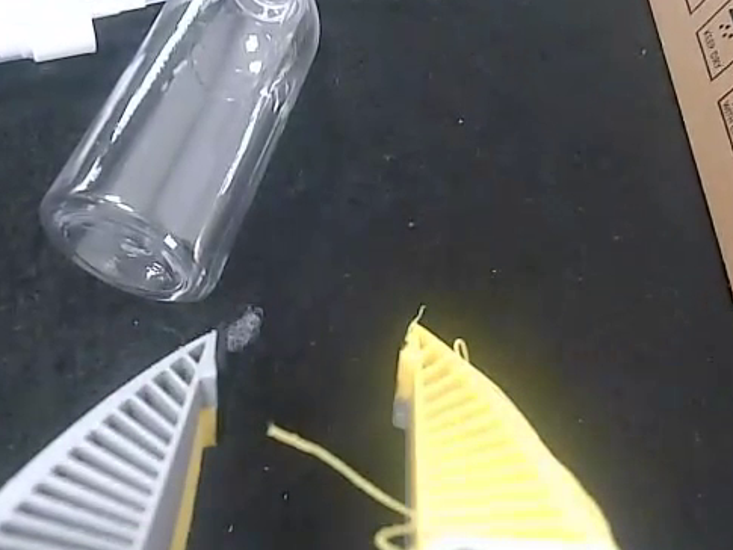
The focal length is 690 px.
- What's the depth to the spot at pixel (129, 481)?
[A] 3.6 inches
[B] 2.3 inches
[C] 1.5 inches
- A
- How much further from the camera does the spot at pixel (494, 253) appear to be than the spot at pixel (53, 169)?
[A] 2.9 inches
[B] 13.2 inches
[C] 6.2 inches
[D] 1.4 inches
- D
- Tell me: the spot at pixel (618, 253) or the spot at pixel (298, 349), which is nearer the camera?
[A] the spot at pixel (298, 349)
[B] the spot at pixel (618, 253)
- A
- How far does the spot at pixel (225, 173) lie from the point of view of this shot?
[A] 6.6 inches
[B] 10.0 inches
[C] 4.4 inches
- A
- How far from the camera would you say the spot at pixel (289, 218) is?
[A] 17.5 inches
[B] 8.2 inches
- B
- Tell me the distance between the spot at pixel (129, 481) and the spot at pixel (298, 349).
[A] 6.3 inches
[B] 1.5 inches
[C] 3.9 inches
[D] 2.4 inches
- C
- Distance between the spot at pixel (618, 253) and the spot at pixel (289, 218) please
[A] 4.5 inches
[B] 2.1 inches
- A
